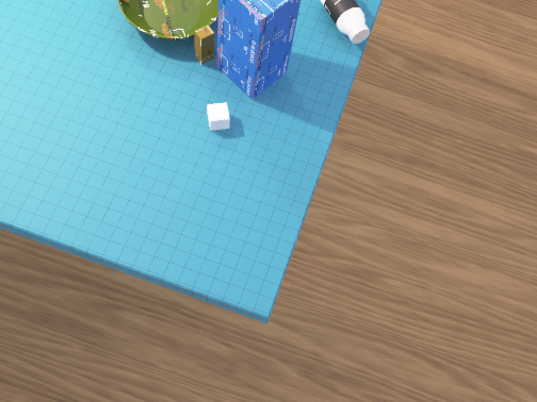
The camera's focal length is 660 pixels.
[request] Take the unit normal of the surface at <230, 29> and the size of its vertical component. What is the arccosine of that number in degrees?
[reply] 90
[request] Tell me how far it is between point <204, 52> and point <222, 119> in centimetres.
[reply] 11
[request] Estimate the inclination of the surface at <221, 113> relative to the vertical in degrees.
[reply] 89
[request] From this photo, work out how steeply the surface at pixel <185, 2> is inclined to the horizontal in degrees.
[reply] 0
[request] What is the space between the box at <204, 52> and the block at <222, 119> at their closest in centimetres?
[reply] 8
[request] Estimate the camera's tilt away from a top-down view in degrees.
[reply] 25
